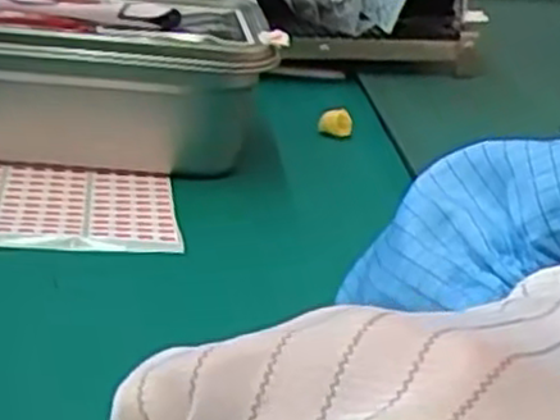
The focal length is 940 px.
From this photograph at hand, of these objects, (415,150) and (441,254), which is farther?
(415,150)

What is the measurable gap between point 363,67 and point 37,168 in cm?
36.1

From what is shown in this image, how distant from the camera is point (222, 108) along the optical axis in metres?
0.578

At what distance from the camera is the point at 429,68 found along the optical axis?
84.8 cm

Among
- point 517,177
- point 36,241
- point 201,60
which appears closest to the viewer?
point 517,177

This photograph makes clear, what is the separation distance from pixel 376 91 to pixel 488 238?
0.632 metres

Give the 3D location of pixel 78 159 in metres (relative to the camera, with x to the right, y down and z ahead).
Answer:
(-0.125, -0.031, 0.580)

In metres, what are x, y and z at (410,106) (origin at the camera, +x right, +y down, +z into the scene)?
(0.119, -0.094, 0.859)

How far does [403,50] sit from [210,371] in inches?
28.50

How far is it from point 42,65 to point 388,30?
381mm

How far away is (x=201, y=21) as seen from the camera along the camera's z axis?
24.24 inches

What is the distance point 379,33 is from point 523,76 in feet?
0.513

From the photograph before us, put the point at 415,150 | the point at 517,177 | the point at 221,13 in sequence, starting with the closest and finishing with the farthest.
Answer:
the point at 517,177, the point at 221,13, the point at 415,150

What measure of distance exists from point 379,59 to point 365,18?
0.127ft

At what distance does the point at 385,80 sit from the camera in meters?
0.844

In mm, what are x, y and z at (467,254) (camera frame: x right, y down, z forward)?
(45, 10, 227)

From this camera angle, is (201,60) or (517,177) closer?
(517,177)

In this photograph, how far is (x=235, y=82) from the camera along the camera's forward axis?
567 mm

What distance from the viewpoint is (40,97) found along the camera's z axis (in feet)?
1.792

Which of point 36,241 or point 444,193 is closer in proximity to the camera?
point 444,193

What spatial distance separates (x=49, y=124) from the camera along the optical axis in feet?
1.835

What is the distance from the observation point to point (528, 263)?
218 millimetres

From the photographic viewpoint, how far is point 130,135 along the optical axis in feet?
1.880
